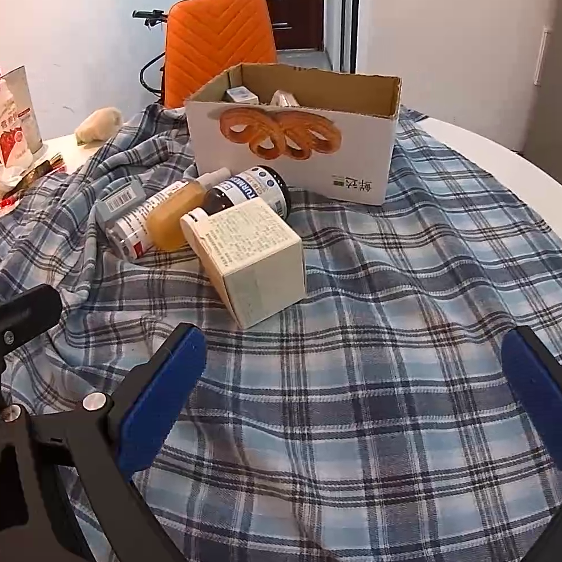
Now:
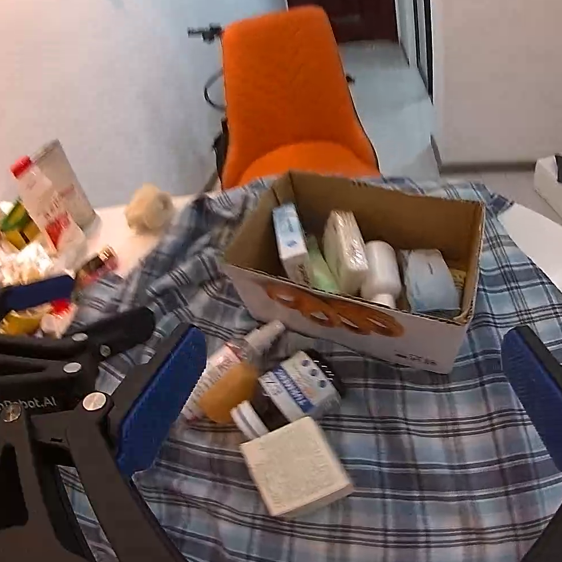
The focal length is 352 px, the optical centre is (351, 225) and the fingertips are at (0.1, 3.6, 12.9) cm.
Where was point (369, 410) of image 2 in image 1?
[312, 228]
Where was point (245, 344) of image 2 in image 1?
[195, 180]
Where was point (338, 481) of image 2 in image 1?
[292, 236]
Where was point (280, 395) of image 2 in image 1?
[231, 189]
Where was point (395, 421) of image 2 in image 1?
[339, 231]
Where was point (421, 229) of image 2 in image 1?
[350, 104]
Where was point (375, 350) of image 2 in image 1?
[314, 184]
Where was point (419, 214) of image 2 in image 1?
[348, 93]
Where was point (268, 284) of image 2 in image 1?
[224, 115]
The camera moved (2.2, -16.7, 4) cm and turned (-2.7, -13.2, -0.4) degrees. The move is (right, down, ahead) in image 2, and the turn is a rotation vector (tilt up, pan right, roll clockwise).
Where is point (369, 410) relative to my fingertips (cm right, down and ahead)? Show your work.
Same point in image 1: (312, 228)
Lens distortion: too large to triangulate
Depth ≈ 26.4 cm
Right of the camera ≈ 1.5 cm
Down from the camera ≈ 15.4 cm
Offset = (right, down, depth) − fingertips = (1.5, 15.4, 26.4) − (0.1, 3.6, 12.9) = (1.4, 11.8, 13.5) cm
If I closed now, would that point be between the fingertips? no
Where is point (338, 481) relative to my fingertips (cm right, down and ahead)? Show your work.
Same point in image 1: (292, 236)
Lens distortion: too large to triangulate
Depth ≈ 18.1 cm
Right of the camera ≈ -0.9 cm
Down from the camera ≈ 16.4 cm
Offset = (right, down, depth) − fingertips = (-0.9, 16.4, 18.1) − (0.1, 3.6, 12.9) = (-1.0, 12.8, 5.2) cm
If I closed now, would that point be between the fingertips? no
